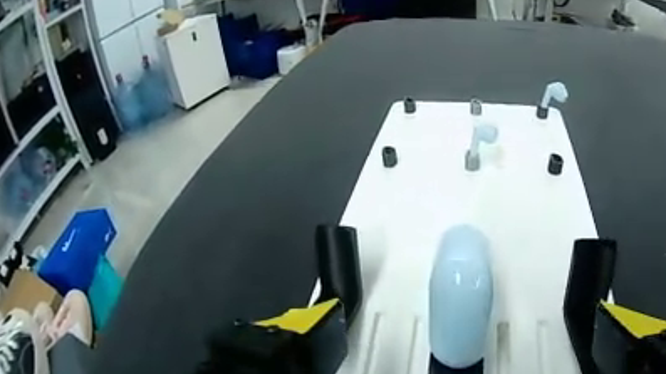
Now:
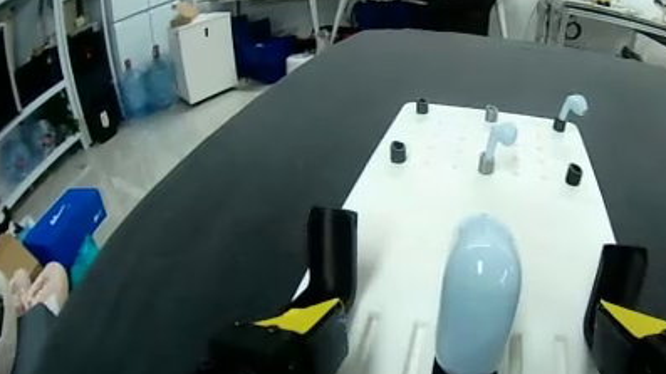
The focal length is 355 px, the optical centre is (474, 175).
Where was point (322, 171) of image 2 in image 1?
[321, 176]
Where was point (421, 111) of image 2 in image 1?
[409, 110]
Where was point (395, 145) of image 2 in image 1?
[386, 150]
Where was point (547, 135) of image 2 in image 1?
[531, 123]
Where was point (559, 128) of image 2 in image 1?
[542, 115]
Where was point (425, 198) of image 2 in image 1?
[417, 200]
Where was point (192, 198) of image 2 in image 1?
[204, 219]
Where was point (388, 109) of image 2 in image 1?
[378, 110]
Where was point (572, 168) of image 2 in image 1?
[554, 158]
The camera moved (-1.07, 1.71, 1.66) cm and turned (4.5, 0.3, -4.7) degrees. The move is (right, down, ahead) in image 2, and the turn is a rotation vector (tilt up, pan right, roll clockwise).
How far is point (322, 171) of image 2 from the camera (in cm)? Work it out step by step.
Same point in image 1: (321, 176)
Lens distortion: too large to triangulate
Estimated depth ≈ 23.5 cm
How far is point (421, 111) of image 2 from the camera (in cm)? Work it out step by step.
Same point in image 1: (409, 110)
Lens distortion: small
Corrected for the turn = (409, 110) rotated by (-4.5, -0.3, 4.7) degrees = (412, 133)
Disparity in y = 133 - 111 = 22 px
Pixels from centre = 133 - 175 = -42 px
Depth = (focal length × move down - pixels from centre × move ahead) / disparity = (355 × 1.71 - (-42) × 1.66) / 22 = (607.05 - (-69.72)) / 22 = 676.77 / 22 = 30.8 cm
